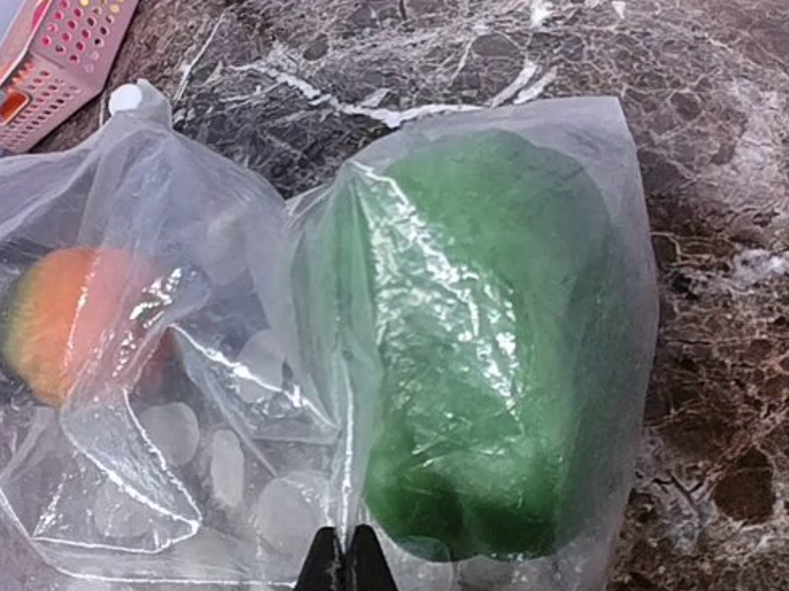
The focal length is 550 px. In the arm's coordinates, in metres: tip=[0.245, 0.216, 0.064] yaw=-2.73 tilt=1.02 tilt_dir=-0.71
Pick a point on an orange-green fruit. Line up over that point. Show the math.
Orange-green fruit: at (66, 324)
Spot straight below the gripper: (472, 530)
Error right in the picture ≈ -0.114 m
Error up in the picture ≈ 0.065 m
Picture right, in the arm's axes = (cos(yaw), sin(yaw)) = (cos(-2.73), sin(-2.73)) = (-0.916, -0.400)
Picture up, in the arm's axes = (-sin(yaw), cos(yaw)) = (0.400, -0.916)
Move = error right × picture right + error up × picture up = -0.114 × (-0.916, -0.400) + 0.065 × (0.400, -0.916) = (0.130, -0.014) m
New position = tip + move = (0.245, 0.216) + (0.130, -0.014) = (0.375, 0.202) m
Distance to move = √(0.130² + (-0.014)²) = 0.131 m
Lined up before the move (within 0.02 m)? 0.131 ≥ 0.02, so no
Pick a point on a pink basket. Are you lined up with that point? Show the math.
Pink basket: at (57, 53)
Spot straight below the gripper: (472, 530)
Error right in the picture ≈ -0.292 m
Error up in the picture ≈ 0.334 m
Picture right, in the arm's axes = (cos(yaw), sin(yaw)) = (cos(-2.73), sin(-2.73)) = (-0.916, -0.400)
Picture up, in the arm's axes = (-sin(yaw), cos(yaw)) = (0.400, -0.916)
Move = error right × picture right + error up × picture up = -0.292 × (-0.916, -0.400) + 0.334 × (0.400, -0.916) = (0.401, -0.189) m
New position = tip + move = (0.245, 0.216) + (0.401, -0.189) = (0.646, 0.027) m
Distance to move = √(0.401² + (-0.189)²) = 0.443 m
Lined up (within 0.02 m)? 0.443 ≥ 0.02, so no
